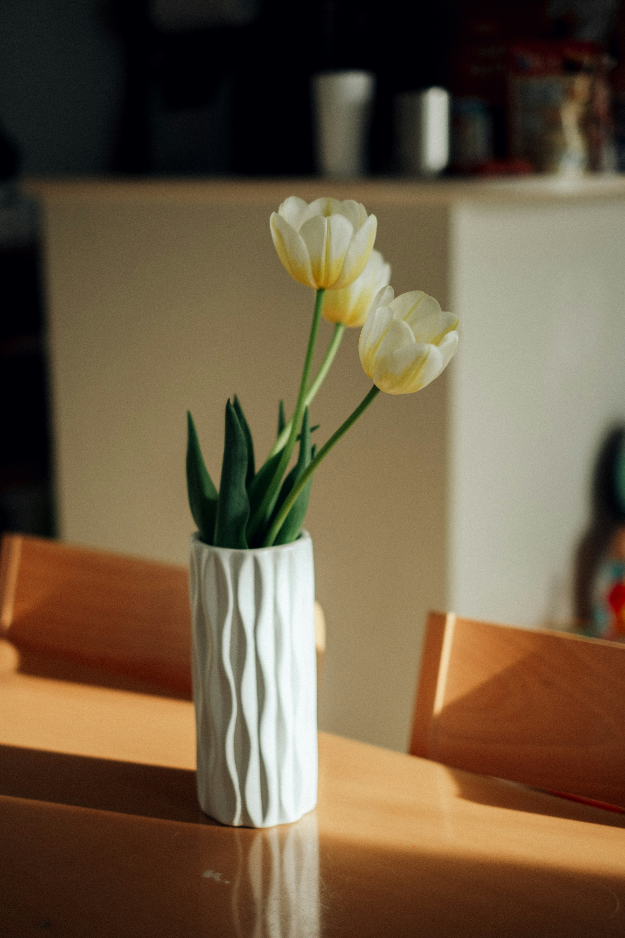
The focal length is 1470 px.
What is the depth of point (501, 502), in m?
1.842
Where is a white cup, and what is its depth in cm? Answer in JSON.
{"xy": [342, 121], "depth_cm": 182.5}
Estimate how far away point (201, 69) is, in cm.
209.6
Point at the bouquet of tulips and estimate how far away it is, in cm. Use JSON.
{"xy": [383, 356], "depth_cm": 100.5}
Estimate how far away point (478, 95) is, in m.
1.869
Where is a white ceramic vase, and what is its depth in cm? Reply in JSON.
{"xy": [254, 680], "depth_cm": 104.7}
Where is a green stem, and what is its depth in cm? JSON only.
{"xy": [293, 422], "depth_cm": 105.7}
